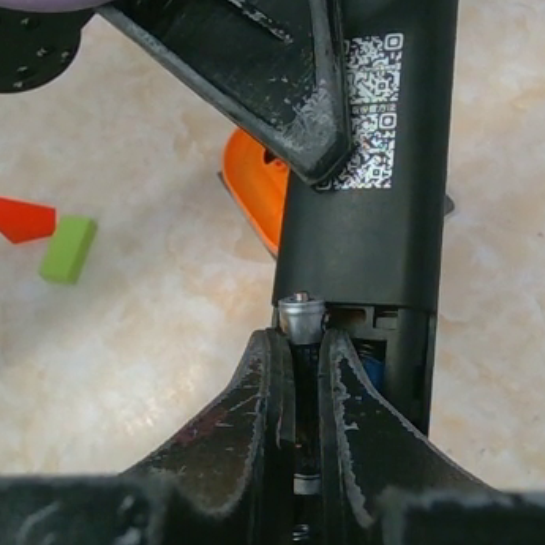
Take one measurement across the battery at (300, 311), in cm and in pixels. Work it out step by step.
Physical size ≈ 1.1 cm
Edge pixels: (300, 293), (300, 345)
Apparent size = 345 - 293 = 52 px
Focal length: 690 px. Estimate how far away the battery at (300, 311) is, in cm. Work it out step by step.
Distance from the camera = focal length · physical size / apparent size = 690 · 1.1 / 52 = 14.6 cm
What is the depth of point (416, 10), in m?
0.16
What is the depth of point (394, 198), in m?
0.15
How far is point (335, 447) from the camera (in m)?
0.09
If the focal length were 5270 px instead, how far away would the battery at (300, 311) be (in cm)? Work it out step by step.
Distance from the camera = focal length · physical size / apparent size = 5270 · 1.1 / 52 = 111.5 cm
